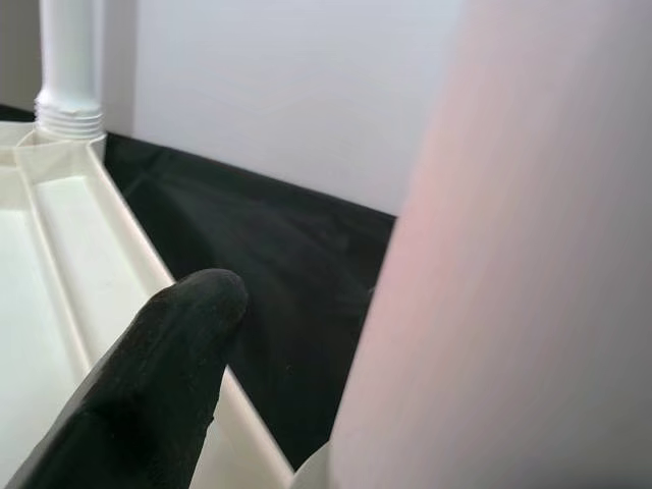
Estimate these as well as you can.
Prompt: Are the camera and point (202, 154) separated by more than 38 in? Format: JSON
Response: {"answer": false}

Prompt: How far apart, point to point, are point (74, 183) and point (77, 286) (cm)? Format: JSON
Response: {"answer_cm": 15.7}

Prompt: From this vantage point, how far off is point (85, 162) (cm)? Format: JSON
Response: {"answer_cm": 36.7}

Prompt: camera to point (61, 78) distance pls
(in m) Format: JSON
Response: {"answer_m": 0.343}

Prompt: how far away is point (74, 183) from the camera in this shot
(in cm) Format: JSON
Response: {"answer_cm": 37.3}

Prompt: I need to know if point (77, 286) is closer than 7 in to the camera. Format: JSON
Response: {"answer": false}

